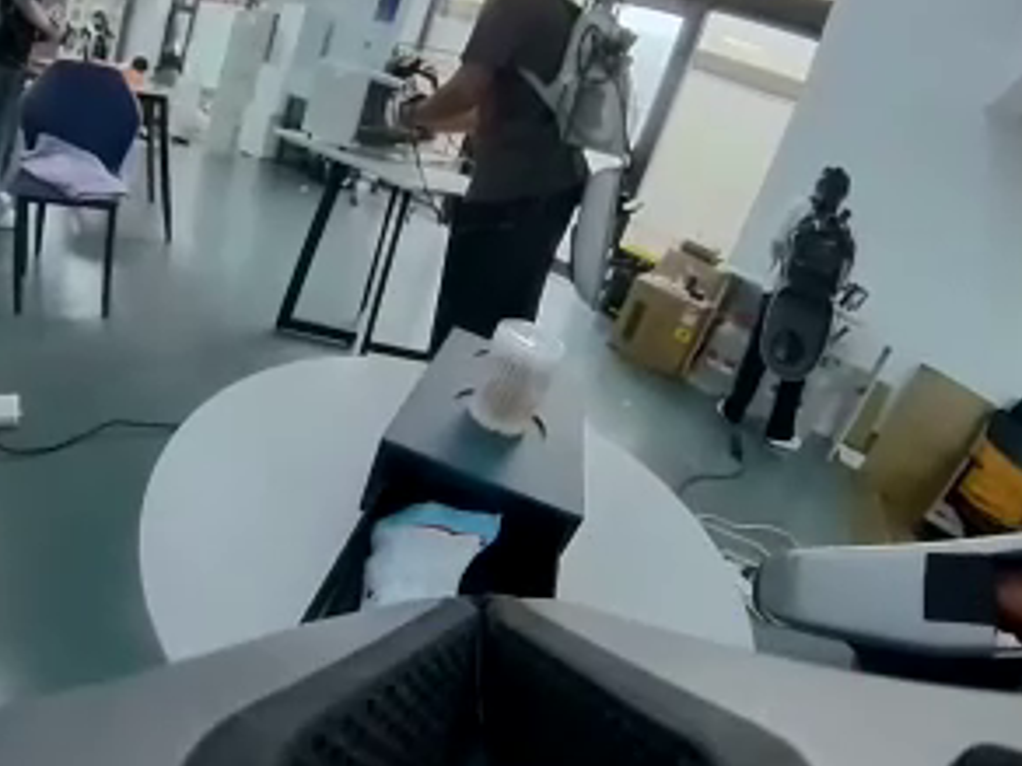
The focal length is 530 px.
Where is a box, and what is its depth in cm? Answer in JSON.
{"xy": [663, 327], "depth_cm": 311.7}
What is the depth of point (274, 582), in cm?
32.0
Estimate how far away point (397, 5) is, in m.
4.60
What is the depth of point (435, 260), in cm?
365.3
